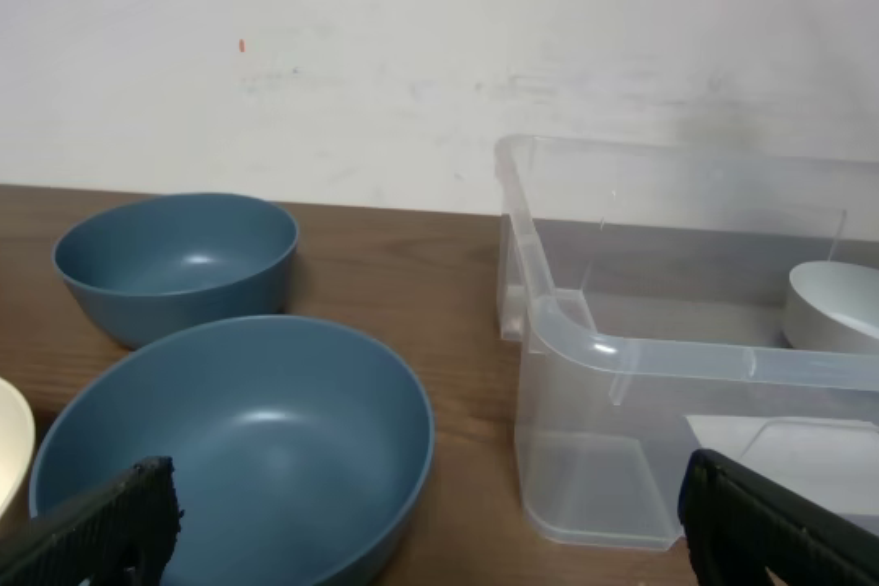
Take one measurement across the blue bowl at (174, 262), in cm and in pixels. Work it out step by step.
Actual size ≈ 15.5 cm
Edges: (72, 291), (297, 233)
Apparent size = √((297 - 72)² + (291 - 233)²) = 232 px
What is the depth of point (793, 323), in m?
0.37
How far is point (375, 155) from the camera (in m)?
0.58
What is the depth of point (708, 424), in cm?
20.7
